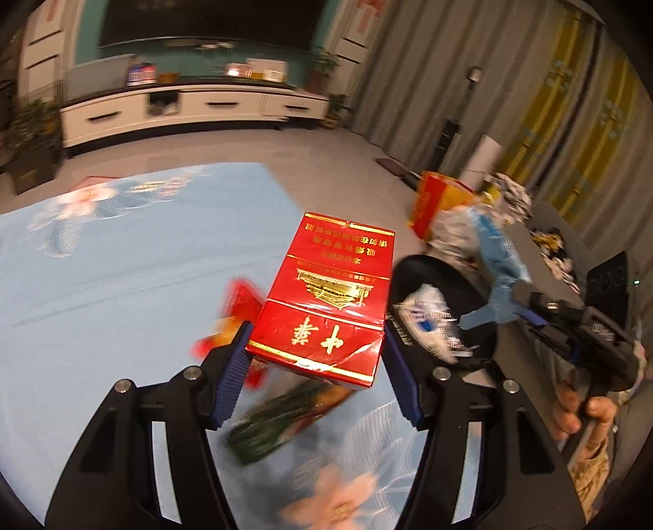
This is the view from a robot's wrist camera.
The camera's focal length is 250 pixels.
Between the green snack wrapper at pixel column 282, row 420 and the orange bag at pixel column 433, row 200, what's the distance? -> about 123.2 cm
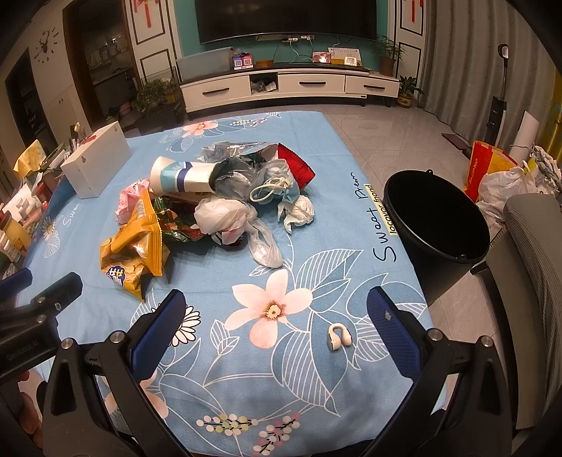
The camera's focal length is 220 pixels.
Between the spot at column 343, row 92 and the black bucket at pixel column 436, row 218, what's the distance? -> about 174.3 cm
